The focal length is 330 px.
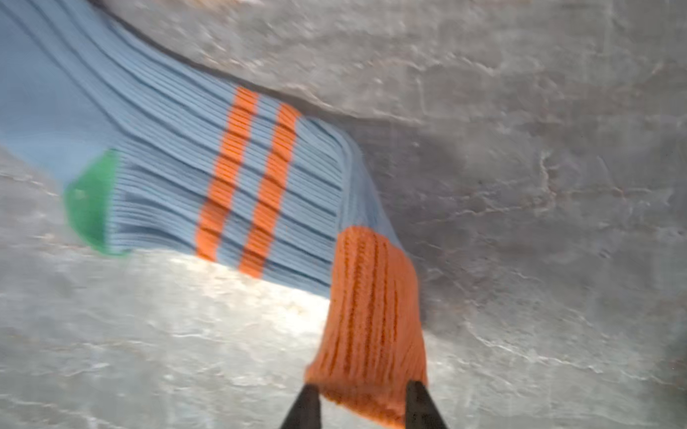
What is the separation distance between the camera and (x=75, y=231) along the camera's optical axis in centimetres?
16.4

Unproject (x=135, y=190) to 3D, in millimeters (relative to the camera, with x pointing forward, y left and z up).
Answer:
(153, 92, 10)

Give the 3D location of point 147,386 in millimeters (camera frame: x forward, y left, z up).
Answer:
(172, 97, -80)

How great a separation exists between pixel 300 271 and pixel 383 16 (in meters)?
0.10

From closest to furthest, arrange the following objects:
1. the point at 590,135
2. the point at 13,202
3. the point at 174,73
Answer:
the point at 590,135, the point at 174,73, the point at 13,202

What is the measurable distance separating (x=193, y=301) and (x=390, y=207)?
0.10m

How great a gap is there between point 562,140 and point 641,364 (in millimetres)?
94

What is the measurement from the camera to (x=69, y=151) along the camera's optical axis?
15.8cm

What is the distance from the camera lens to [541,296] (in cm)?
13.5

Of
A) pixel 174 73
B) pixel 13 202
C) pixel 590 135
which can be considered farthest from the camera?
pixel 13 202

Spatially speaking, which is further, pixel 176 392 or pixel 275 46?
pixel 176 392

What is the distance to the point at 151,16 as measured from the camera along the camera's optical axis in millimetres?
143

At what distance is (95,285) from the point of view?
16.8 centimetres

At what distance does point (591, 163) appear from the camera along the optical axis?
0.12 m

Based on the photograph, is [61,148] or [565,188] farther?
[61,148]

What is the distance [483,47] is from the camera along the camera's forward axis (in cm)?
12.5

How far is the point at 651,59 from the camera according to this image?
0.12m

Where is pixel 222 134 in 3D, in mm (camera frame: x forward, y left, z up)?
(146, 51, 32)

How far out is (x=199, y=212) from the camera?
14.9 centimetres

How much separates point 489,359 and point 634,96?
11.2 cm

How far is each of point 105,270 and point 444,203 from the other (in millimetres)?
160

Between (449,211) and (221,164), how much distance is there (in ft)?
0.32

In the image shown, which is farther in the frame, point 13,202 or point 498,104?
point 13,202
